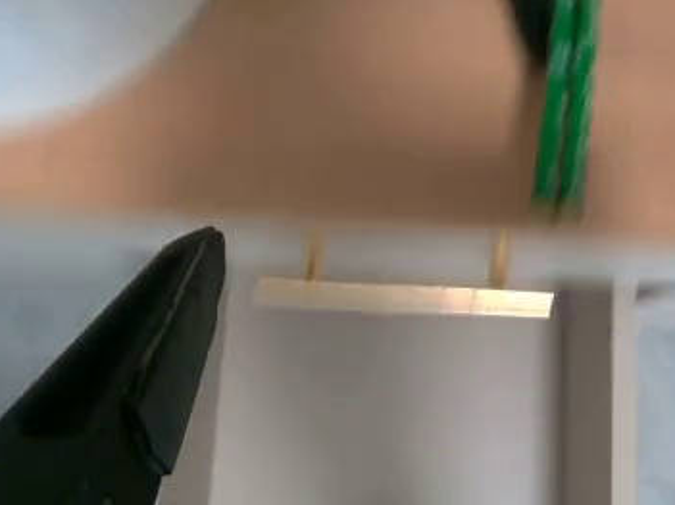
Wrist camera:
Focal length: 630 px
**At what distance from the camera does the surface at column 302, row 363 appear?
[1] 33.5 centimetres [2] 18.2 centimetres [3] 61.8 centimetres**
3

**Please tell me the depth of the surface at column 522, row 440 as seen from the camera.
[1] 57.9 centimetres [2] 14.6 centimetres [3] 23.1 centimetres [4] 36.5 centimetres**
1

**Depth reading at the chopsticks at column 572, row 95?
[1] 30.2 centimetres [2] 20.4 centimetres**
2

